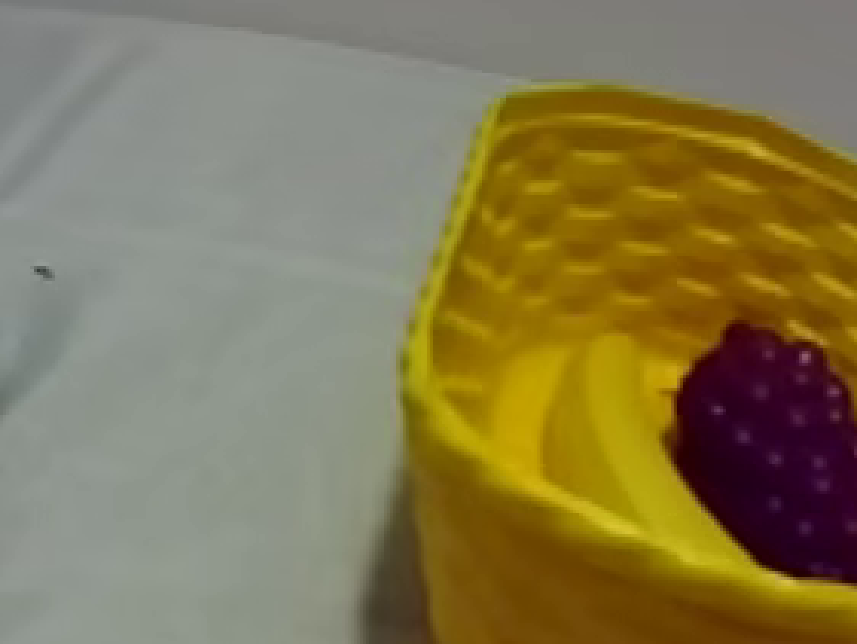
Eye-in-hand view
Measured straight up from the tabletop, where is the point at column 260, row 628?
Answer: Its height is 0.0 cm.
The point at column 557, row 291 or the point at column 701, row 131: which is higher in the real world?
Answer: The point at column 701, row 131 is higher.
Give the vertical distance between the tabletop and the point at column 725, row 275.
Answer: Its height is 4.2 cm.
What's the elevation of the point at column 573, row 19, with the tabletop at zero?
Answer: Its height is 3.9 cm.
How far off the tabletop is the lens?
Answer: It's 27.0 cm up.
